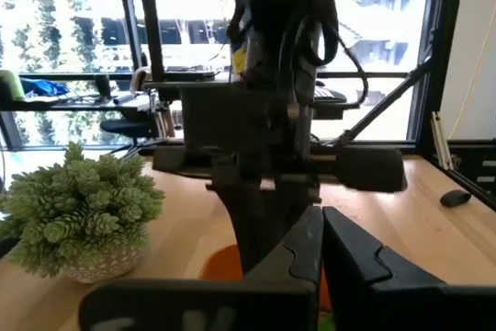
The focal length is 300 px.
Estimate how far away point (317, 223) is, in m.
0.09
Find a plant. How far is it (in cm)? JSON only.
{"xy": [80, 205], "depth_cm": 28.5}
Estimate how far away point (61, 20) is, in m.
2.58
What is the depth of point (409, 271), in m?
0.06
